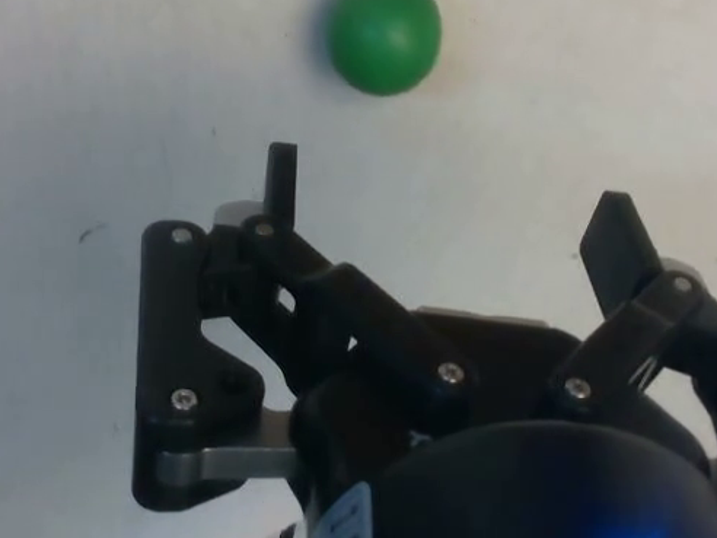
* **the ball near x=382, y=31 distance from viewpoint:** 318 millimetres
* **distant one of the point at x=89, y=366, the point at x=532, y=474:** the point at x=89, y=366
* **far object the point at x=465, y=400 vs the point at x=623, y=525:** the point at x=465, y=400
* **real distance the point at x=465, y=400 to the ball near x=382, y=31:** 211 millimetres
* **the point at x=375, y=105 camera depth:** 375 millimetres
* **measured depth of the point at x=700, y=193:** 406 millimetres
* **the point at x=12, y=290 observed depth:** 422 millimetres
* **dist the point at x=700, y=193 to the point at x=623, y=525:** 328 millimetres
